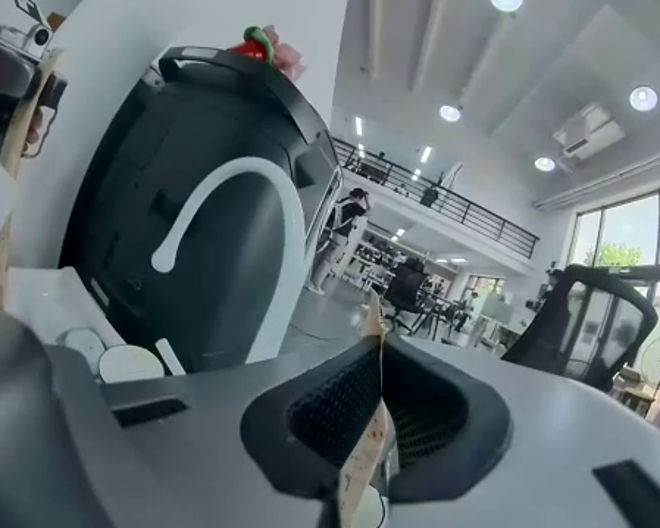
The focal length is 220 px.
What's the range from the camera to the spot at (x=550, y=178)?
I'd say 170.5 in.
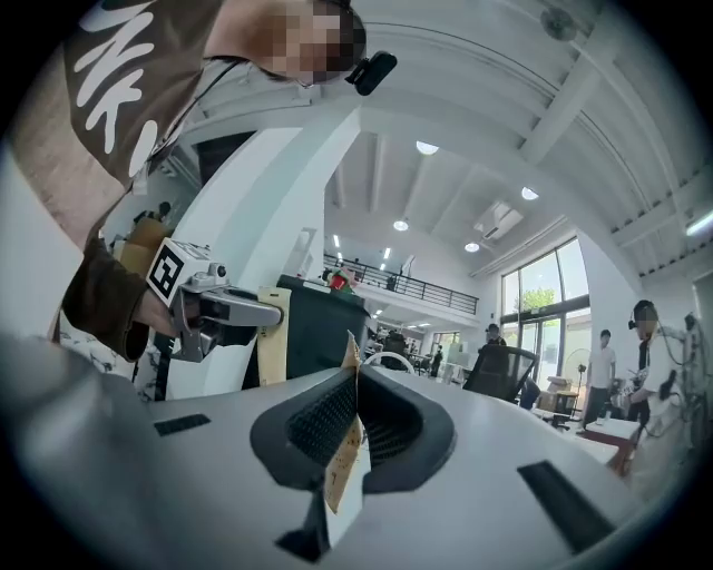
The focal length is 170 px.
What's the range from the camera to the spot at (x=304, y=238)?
I'd say 76.2 in.
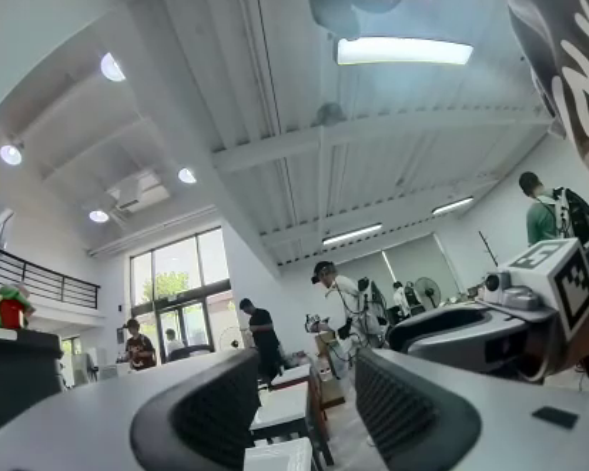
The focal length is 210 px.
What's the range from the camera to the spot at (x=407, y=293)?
I'd say 177.7 in.
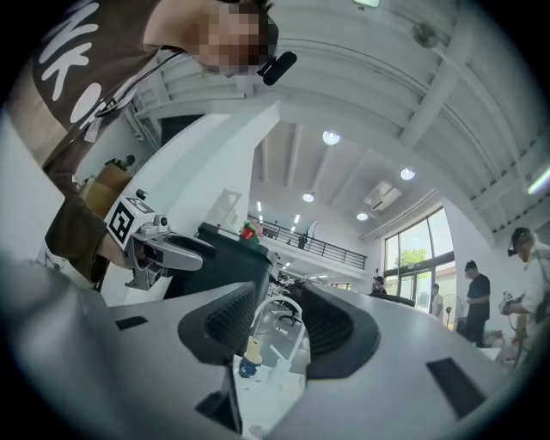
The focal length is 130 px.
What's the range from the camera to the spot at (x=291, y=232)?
I'd say 295.3 in.
